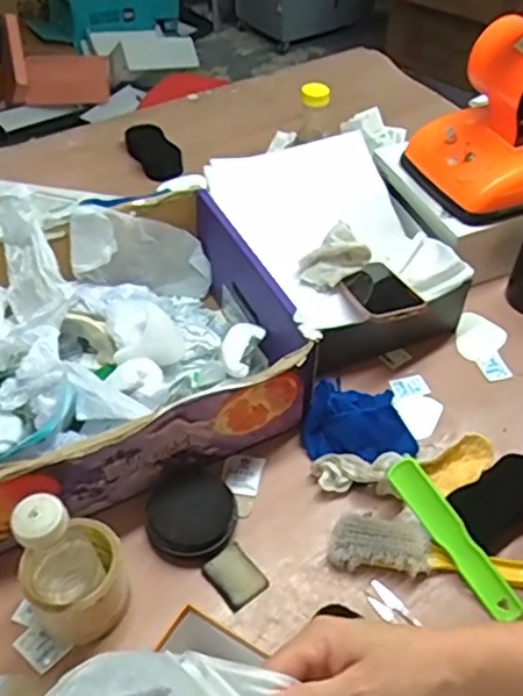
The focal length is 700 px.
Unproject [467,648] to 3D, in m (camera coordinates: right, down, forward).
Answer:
(0.118, 0.171, 0.392)

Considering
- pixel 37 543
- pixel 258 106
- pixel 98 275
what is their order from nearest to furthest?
1. pixel 37 543
2. pixel 98 275
3. pixel 258 106

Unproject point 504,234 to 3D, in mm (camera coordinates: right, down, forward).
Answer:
(330, -153, 927)

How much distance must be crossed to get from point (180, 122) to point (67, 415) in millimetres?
747

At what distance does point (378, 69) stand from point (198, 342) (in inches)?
32.43

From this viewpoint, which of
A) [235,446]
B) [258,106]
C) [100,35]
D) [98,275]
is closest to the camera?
[235,446]

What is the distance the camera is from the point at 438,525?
71.2 centimetres

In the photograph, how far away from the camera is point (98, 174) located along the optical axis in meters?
1.200

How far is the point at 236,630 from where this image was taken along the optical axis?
0.691m

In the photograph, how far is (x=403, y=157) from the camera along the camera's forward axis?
1005mm

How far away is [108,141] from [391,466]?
75.7 centimetres

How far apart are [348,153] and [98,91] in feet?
5.623

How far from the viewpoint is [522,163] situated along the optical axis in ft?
3.101

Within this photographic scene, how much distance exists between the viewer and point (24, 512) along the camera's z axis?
56.2 cm

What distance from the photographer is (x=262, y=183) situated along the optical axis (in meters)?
0.988

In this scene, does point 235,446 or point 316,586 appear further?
point 235,446

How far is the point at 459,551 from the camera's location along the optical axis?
2.314 ft

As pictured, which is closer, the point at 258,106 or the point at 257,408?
the point at 257,408

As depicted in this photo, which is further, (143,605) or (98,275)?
(98,275)

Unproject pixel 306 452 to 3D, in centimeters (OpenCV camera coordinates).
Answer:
(5.4, 12.2, 81.8)

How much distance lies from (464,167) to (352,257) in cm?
19.8

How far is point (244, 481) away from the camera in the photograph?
0.790m

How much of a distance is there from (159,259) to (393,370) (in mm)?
340
